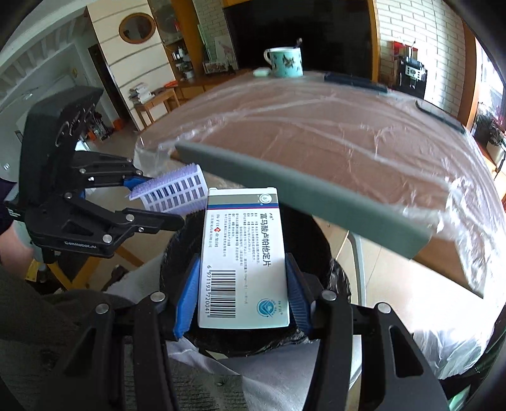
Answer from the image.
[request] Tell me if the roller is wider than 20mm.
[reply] yes
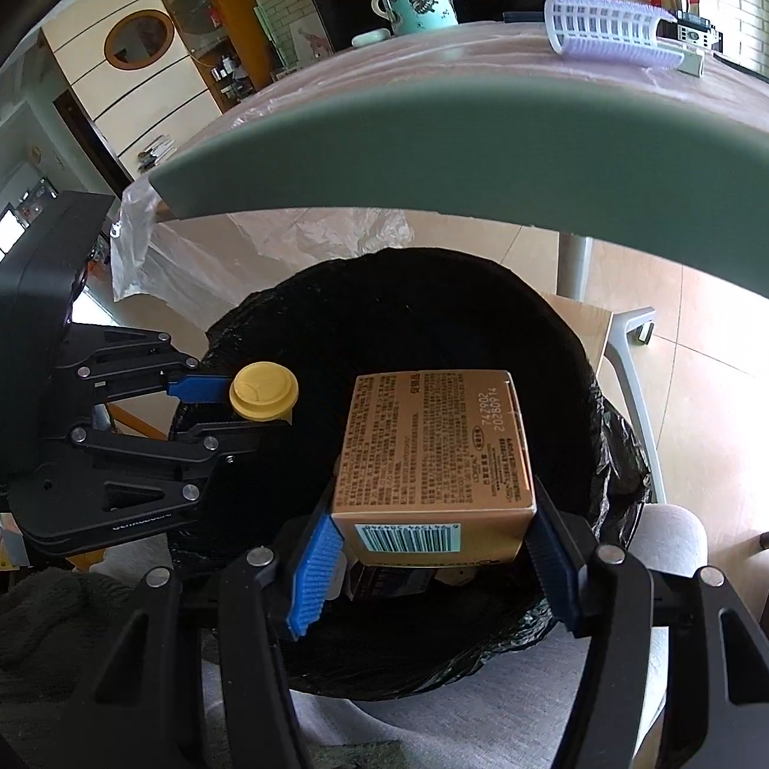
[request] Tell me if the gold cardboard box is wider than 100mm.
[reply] no
